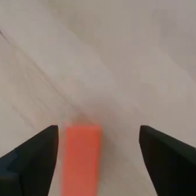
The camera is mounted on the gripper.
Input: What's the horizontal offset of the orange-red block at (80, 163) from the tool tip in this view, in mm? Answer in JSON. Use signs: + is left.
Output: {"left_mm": 13}
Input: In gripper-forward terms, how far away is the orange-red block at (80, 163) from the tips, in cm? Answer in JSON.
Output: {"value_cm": 1.6}
